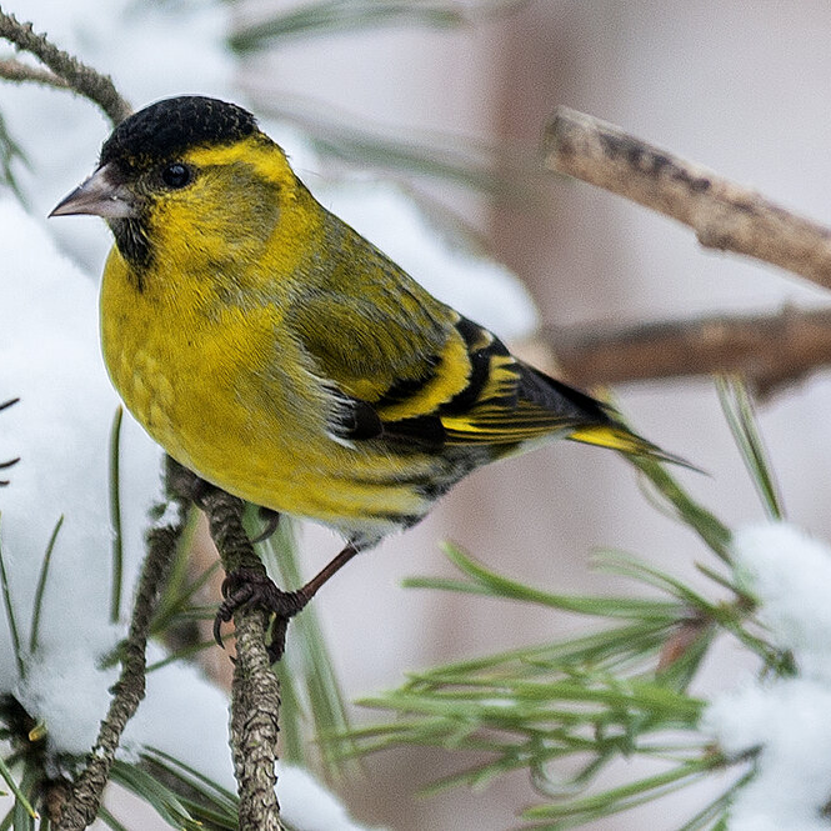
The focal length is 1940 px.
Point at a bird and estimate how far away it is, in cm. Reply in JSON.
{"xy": [299, 344], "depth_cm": 31.1}
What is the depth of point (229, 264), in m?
0.311
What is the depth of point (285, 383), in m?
0.302
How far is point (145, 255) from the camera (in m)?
0.299
